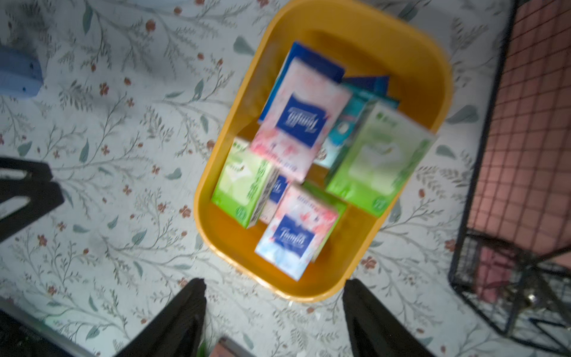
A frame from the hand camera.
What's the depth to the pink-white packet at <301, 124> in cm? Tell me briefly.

From the lens, the pink-white packet at <301, 124> is about 15.8 cm away.

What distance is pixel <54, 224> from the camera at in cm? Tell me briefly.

The distance between the lens and pixel <54, 224> is 31.6 cm.

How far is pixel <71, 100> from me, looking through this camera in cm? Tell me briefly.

The camera is separated from pixel <71, 100> by 29.4 cm.

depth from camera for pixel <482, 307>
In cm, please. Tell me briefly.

The z-distance from the camera to pixel <482, 307> is 22.6 cm.

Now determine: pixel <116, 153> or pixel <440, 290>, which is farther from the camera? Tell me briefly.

In this photo, of pixel <116, 153> and pixel <440, 290>, the more distant one is pixel <116, 153>.

